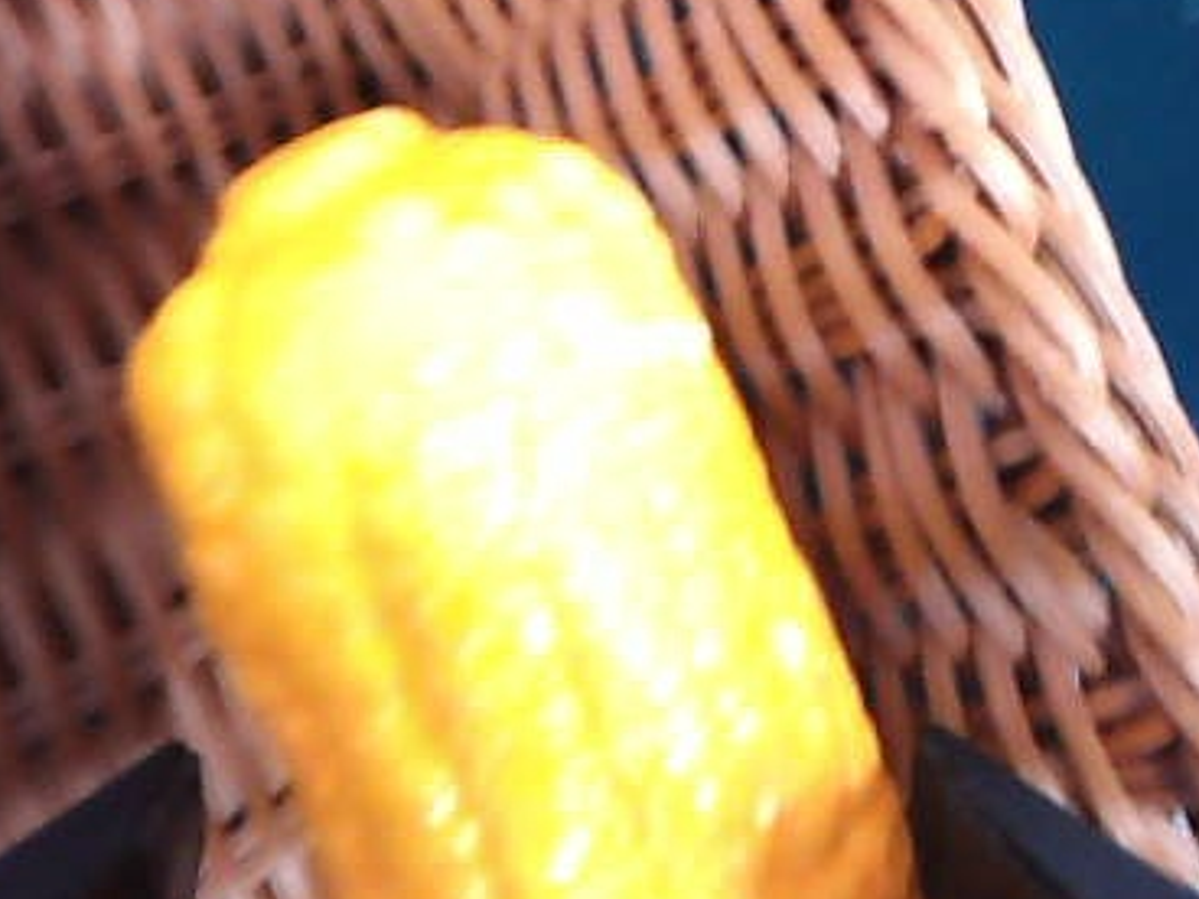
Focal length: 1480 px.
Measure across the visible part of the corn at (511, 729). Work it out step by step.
Real size ≈ 4.3 cm
Edge pixels: (305, 815), (823, 600)
Size in pixels = √((823 - 305)² + (815 - 600)²) = 561 px
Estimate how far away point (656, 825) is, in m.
0.104
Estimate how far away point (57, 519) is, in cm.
14.2
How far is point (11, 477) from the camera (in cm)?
14.1
